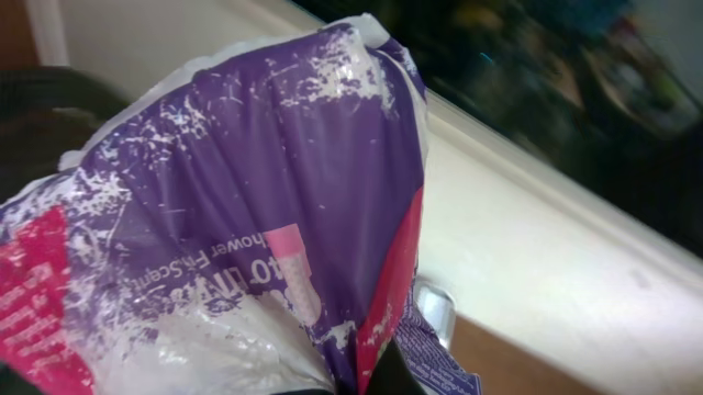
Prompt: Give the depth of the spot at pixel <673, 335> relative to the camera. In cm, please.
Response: Its depth is about 68.5 cm.

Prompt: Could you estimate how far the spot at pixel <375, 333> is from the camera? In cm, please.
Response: 7.3 cm or so.

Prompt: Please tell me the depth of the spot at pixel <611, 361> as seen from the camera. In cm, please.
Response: I'd say 80.4 cm.

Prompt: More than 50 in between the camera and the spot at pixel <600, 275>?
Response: No

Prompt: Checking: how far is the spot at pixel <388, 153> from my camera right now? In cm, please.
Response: Depth: 7.9 cm.

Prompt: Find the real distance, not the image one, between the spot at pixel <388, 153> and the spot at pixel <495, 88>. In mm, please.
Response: Estimated: 535 mm.

